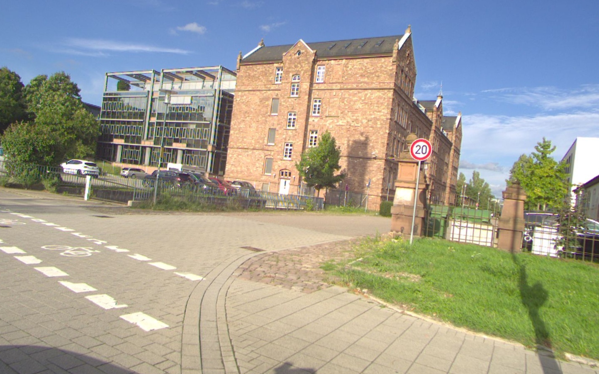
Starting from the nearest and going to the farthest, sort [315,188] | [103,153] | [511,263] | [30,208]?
1. [511,263]
2. [30,208]
3. [315,188]
4. [103,153]

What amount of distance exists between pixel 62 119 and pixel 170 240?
202 ft

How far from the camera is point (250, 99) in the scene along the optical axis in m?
55.3

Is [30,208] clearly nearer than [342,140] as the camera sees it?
Yes

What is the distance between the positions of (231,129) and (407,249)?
48.5 m

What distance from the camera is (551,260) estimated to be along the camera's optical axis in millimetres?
11195

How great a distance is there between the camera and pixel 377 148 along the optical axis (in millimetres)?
46287

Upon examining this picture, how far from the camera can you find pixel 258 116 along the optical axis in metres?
54.5

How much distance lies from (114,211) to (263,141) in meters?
40.5

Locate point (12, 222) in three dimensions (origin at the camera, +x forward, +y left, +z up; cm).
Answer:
(862, 616, -74)

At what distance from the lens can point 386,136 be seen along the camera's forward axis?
150 ft

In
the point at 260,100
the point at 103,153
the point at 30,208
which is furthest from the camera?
the point at 103,153

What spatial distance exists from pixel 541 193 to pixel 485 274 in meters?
18.3

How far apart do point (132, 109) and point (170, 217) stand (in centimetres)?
5858

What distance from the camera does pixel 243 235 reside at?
1142 centimetres

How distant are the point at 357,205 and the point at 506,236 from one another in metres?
28.2

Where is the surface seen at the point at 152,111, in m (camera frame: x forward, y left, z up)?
(65.07, 23.55, 11.64)

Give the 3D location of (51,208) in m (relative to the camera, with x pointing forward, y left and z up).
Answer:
(12.33, 7.60, -0.64)

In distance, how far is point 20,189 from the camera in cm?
1788

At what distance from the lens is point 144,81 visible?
7200 cm

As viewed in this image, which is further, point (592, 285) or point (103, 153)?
point (103, 153)

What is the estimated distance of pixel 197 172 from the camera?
160 feet

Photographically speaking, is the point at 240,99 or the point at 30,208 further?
the point at 240,99
